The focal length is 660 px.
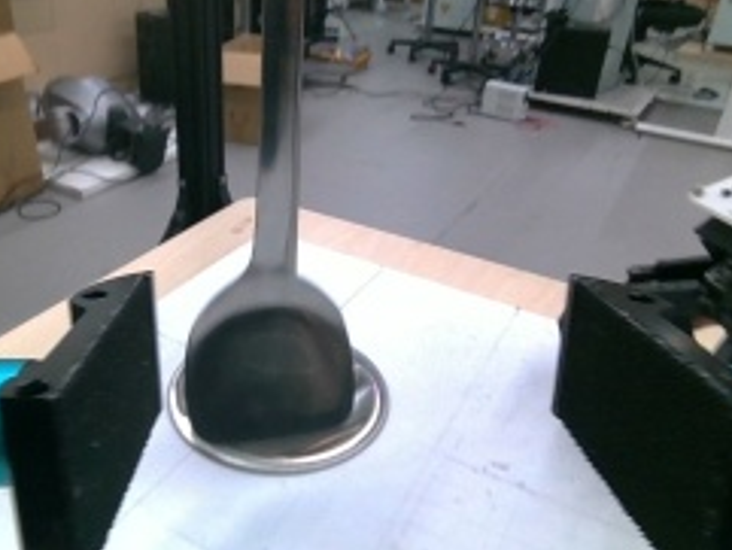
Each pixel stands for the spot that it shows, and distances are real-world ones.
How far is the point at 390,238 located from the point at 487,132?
2.537m

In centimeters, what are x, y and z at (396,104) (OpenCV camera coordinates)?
(14.3, -85.9, 338.8)

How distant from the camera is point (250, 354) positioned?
1.053 ft

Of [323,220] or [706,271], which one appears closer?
[706,271]

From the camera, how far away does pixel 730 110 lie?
10.265 ft

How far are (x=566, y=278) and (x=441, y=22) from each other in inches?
113.77

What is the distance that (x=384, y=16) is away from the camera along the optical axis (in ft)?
16.820

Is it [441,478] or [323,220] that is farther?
[323,220]

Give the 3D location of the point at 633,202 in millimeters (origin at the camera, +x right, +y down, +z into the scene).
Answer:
(957, -263, 2504)

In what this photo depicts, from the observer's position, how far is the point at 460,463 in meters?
0.406

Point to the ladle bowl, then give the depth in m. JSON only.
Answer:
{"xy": [268, 366], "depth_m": 0.321}

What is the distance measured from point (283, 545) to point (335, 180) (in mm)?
2179

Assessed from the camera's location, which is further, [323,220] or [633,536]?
[323,220]

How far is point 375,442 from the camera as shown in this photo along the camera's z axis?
41.3cm

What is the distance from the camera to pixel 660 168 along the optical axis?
9.377 ft

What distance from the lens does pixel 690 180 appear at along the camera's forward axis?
276.6cm

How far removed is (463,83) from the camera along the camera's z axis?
3.864 m

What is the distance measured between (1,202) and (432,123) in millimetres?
1926
